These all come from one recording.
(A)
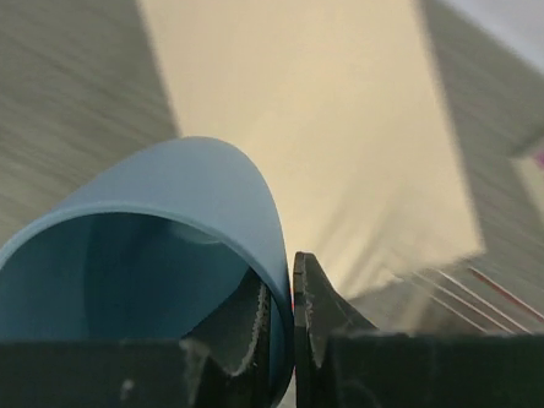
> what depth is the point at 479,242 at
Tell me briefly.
The depth is 459 millimeters.
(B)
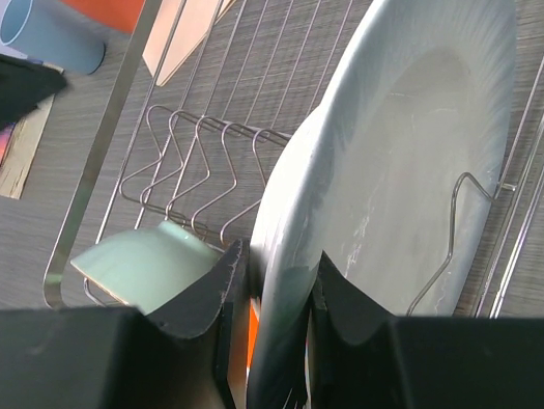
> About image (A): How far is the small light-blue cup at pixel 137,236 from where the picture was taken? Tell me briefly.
Around 182 millimeters.
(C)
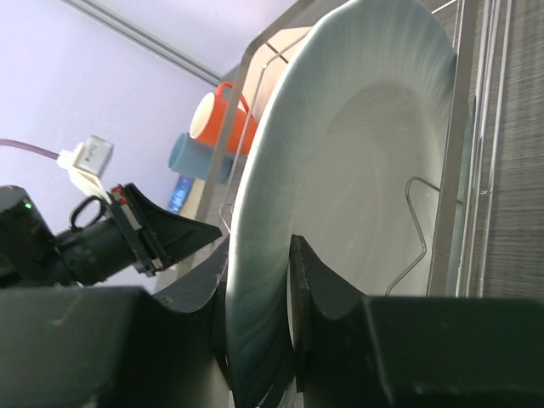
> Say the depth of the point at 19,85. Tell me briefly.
Somewhere near 686 millimeters.
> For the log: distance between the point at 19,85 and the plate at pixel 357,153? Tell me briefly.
796 millimeters or so.
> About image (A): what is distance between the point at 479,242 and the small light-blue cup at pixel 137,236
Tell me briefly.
I'd say 377 millimeters.
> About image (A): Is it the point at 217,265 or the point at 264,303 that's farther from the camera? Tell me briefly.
My answer is the point at 217,265.
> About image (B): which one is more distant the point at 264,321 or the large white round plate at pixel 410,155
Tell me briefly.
The large white round plate at pixel 410,155, by depth.
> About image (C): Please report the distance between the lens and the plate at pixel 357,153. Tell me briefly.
Around 178 millimeters.
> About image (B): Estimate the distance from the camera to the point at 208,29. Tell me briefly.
The depth is 450 millimeters.
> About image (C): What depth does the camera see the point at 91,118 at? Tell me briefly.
I'd estimate 755 millimeters.
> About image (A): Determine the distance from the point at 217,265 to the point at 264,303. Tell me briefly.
Roughly 91 millimeters.
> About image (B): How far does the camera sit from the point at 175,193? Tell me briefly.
Looks like 425 millimeters.
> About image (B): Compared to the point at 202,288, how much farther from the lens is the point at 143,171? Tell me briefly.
Roughly 369 millimeters.
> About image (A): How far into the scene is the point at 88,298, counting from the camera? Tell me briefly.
It's 156 millimeters away.
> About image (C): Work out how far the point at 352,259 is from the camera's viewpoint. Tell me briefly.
Around 194 millimeters.
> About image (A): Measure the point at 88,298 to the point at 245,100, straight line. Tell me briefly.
276 millimeters or so.
